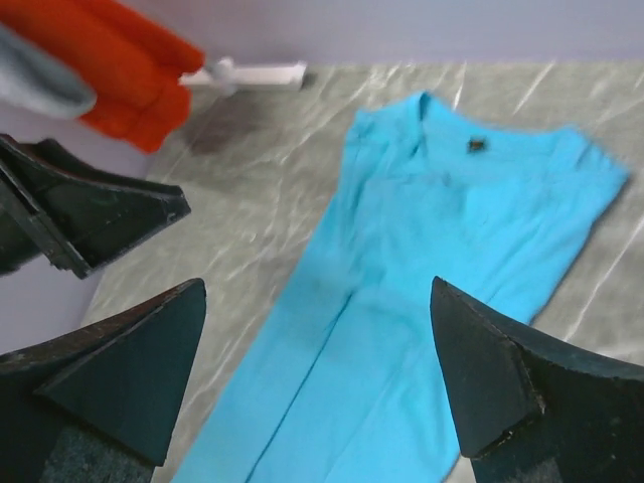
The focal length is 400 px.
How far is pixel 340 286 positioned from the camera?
44.3 centimetres

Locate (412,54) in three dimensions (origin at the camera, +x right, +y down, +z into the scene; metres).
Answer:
(0.099, -0.224, 0.476)

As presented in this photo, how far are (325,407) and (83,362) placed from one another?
370 mm

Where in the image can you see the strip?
(433, 273)

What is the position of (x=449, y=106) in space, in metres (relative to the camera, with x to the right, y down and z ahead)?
(0.135, -0.151, 0.445)

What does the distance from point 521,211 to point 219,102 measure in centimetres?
53.7

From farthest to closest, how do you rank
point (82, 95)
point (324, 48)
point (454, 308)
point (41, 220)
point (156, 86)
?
1. point (324, 48)
2. point (156, 86)
3. point (82, 95)
4. point (41, 220)
5. point (454, 308)

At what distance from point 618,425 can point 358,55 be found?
1.774 feet

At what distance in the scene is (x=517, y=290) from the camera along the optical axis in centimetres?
34.4

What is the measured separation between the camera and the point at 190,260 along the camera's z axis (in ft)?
1.969

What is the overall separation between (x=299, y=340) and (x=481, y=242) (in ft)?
0.741

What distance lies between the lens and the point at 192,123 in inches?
28.07

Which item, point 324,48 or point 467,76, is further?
point 324,48

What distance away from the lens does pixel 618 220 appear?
0.328 metres

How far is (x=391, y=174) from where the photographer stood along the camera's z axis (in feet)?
1.469

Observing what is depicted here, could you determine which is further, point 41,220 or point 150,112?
point 150,112

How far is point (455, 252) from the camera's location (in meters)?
0.384

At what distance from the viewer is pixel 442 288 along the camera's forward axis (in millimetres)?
131
